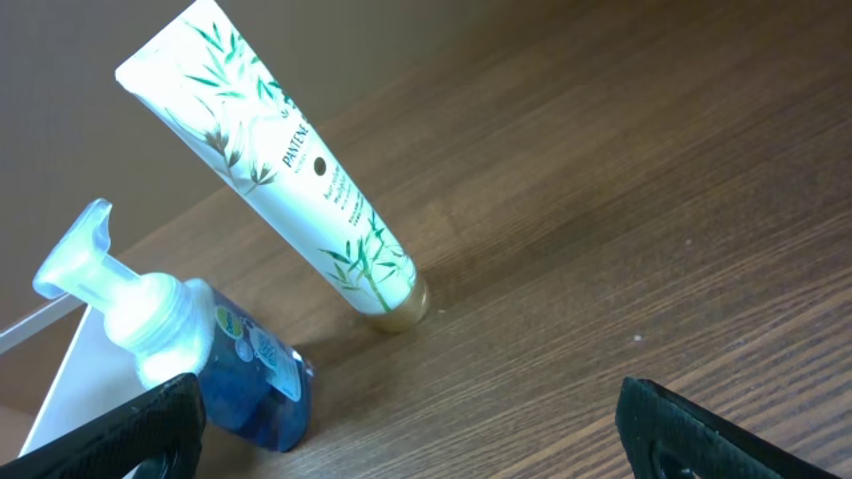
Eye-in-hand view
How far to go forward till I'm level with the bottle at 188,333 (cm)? Something like 11.0 cm.
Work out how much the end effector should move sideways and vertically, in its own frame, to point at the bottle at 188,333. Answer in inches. Shift 4.8 in to the left and 2.6 in down.
